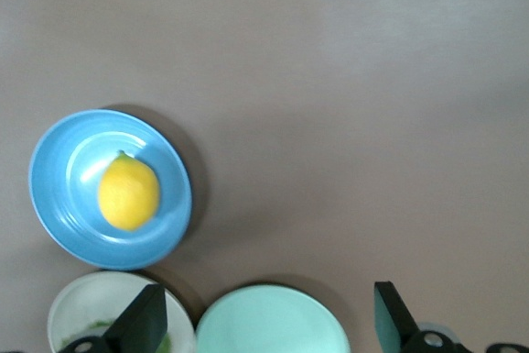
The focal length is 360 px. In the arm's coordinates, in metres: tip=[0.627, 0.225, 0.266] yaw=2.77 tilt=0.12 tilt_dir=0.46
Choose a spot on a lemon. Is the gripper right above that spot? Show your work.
Lemon: at (128, 195)
Spot straight below the gripper: (300, 163)
Gap right in the image ~ -0.181 m
Gap up in the image ~ -0.022 m
Image right, in the arm's axes = (cos(yaw), sin(yaw)) = (cos(2.77), sin(2.77)) = (-0.932, 0.363)
Image up, in the arm's axes = (-sin(yaw), cos(yaw)) = (-0.363, -0.932)
Move = gap right * image right + gap up * image up = -0.181 * (-0.932, 0.363) + (-0.022) * (-0.363, -0.932) = (0.177, -0.045) m
Goal = tip + move = (0.627, 0.225) + (0.177, -0.045) = (0.804, 0.180) m
Length of the move = sqrt(0.177**2 + (-0.045)**2) = 0.183 m
Lined up (within 0.02 m)? 0.183 >= 0.02, so no
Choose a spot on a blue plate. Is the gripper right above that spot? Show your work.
Blue plate: at (73, 154)
Spot straight below the gripper: (300, 163)
Gap right in the image ~ -0.270 m
Gap up in the image ~ 0.014 m
Image right, in the arm's axes = (cos(yaw), sin(yaw)) = (cos(2.77), sin(2.77)) = (-0.932, 0.363)
Image up, in the arm's axes = (-sin(yaw), cos(yaw)) = (-0.363, -0.932)
Move = gap right * image right + gap up * image up = -0.270 * (-0.932, 0.363) + 0.014 * (-0.363, -0.932) = (0.247, -0.111) m
Goal = tip + move = (0.627, 0.225) + (0.247, -0.111) = (0.874, 0.114) m
Length of the move = sqrt(0.247**2 + (-0.111)**2) = 0.271 m
Lined up (within 0.02 m)? 0.271 >= 0.02, so no
